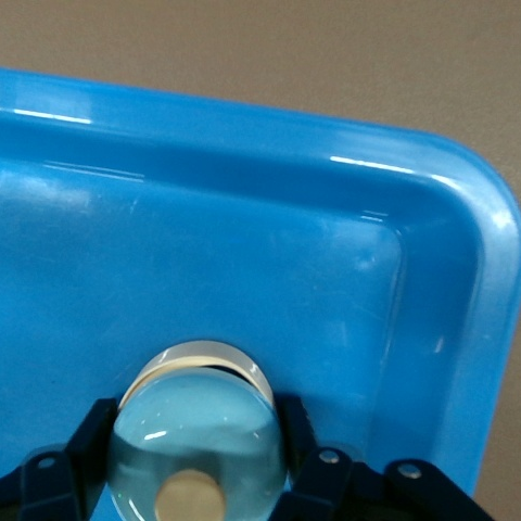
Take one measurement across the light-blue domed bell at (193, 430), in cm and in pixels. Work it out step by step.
True size ≈ 5.2 cm
Endpoints: (112, 430), (280, 430)
Size in the image = 280 − 112 = 168 px
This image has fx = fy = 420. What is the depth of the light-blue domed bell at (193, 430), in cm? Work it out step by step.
Depth = focal length × true size ÷ size in the image = 420 × 5.2 ÷ 168 = 13.0 cm
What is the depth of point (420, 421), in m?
0.129
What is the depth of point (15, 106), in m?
0.116
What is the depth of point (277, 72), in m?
0.144
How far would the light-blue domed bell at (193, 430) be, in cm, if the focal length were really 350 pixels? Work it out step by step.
Depth = focal length × true size ÷ size in the image = 350 × 5.2 ÷ 168 = 10.8 cm
